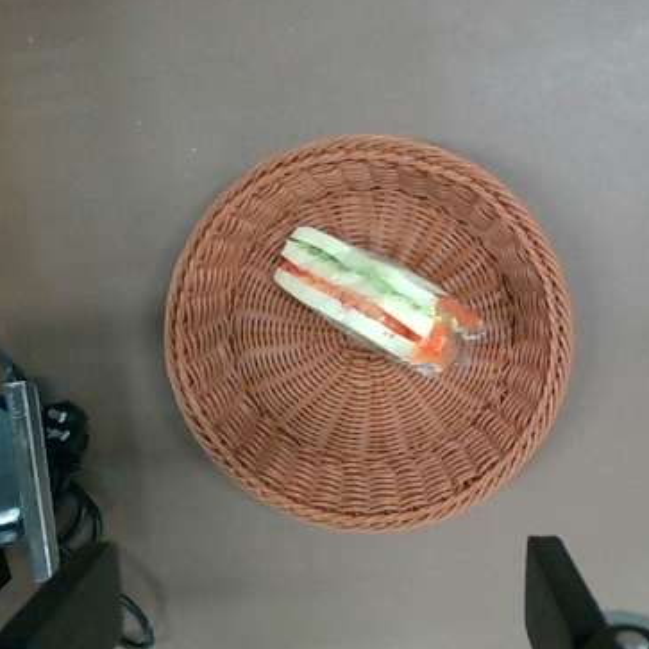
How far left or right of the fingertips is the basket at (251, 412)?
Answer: Left 11.7 centimeters.
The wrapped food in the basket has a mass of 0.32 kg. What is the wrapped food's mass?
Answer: The wrapped food has a mass of 0.32 kg.
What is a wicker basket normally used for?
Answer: It is normally used for holding, serving or carrying things such as food.
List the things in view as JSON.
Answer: ["woven basket", "wrapped sandwich", "black cables", "metal bracket", "black gripper fingers", "grey surface"]
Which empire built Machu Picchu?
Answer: The Inca Empire
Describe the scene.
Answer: A round, brown woven basket sits on a plain grey surface with a food item in clear wrapping inside it. Black cables and a metal part are at the left edge. Dark gripper fingers show at the bottom corners.
